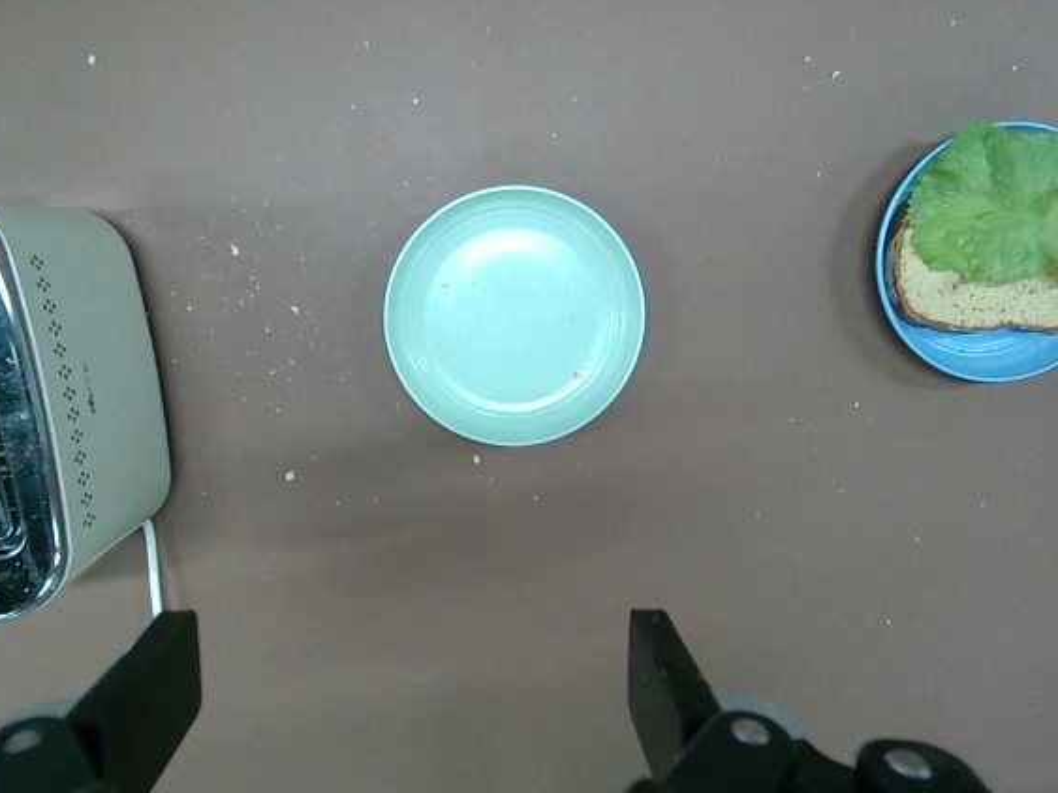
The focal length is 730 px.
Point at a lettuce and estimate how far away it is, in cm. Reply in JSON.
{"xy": [985, 200], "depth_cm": 53.9}
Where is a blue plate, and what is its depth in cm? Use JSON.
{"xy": [1002, 356], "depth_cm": 57.5}
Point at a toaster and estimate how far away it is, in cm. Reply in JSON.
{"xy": [8, 365], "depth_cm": 39.6}
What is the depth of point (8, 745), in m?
0.101
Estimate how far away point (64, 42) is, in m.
0.548
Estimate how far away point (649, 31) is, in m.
0.555
